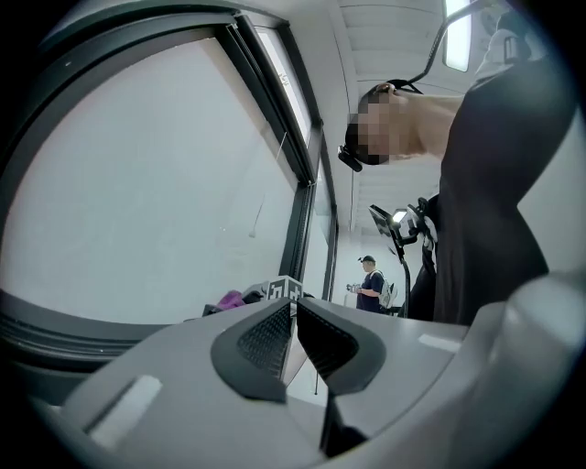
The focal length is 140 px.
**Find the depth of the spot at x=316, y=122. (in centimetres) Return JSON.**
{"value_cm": 119.2}

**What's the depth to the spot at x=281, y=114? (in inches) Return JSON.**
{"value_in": 17.1}

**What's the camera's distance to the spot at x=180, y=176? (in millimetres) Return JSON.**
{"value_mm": 237}

